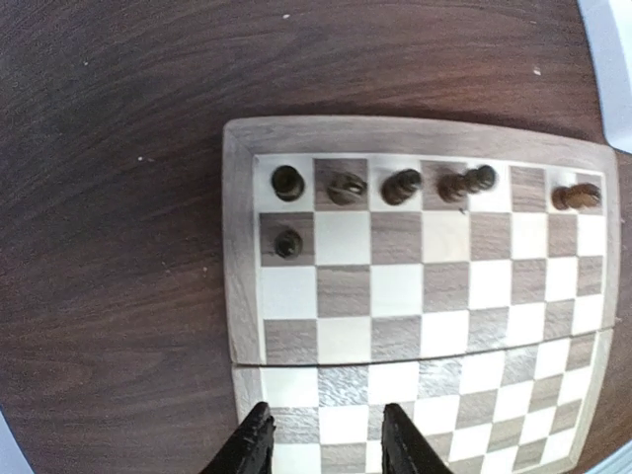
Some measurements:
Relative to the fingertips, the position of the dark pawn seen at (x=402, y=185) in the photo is higher.
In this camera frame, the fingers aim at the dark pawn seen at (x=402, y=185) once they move up.
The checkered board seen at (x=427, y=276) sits 11.5 centimeters from the gripper's fingertips.
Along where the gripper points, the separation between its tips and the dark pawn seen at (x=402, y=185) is 8.4 centimeters.
